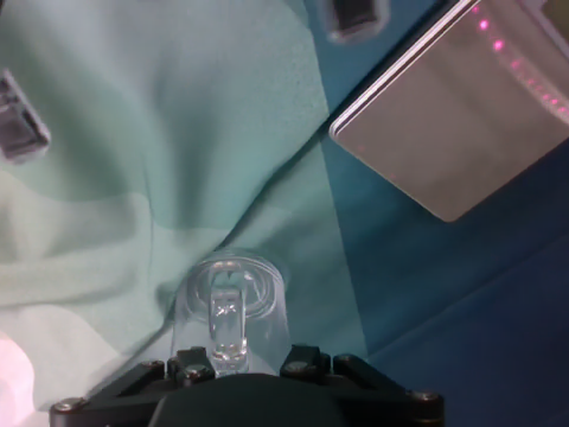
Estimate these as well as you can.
The point at x=382, y=322 is at a depth of 409 millimeters.
From where the picture was taken, the point at x=30, y=52 is about 245 millimeters away.
The depth of the point at x=218, y=46 is 253 millimeters.
